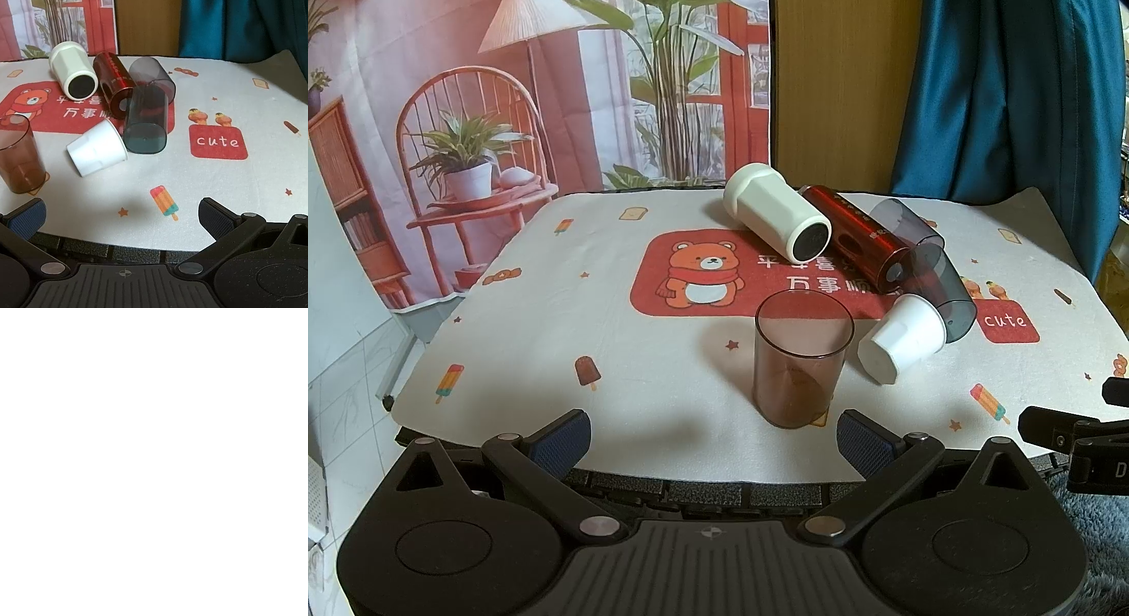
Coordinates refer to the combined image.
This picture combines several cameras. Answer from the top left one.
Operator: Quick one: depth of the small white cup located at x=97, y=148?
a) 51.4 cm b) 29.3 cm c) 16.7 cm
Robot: b) 29.3 cm
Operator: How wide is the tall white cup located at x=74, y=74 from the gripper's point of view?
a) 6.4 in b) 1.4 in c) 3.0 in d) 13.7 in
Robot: c) 3.0 in
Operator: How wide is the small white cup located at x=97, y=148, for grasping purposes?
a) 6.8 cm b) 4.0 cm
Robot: a) 6.8 cm
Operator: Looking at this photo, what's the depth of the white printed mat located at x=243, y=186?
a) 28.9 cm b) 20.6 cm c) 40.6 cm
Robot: a) 28.9 cm
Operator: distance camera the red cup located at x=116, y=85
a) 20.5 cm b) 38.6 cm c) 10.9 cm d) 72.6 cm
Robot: b) 38.6 cm
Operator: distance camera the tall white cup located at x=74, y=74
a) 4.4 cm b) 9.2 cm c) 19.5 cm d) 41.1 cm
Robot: d) 41.1 cm
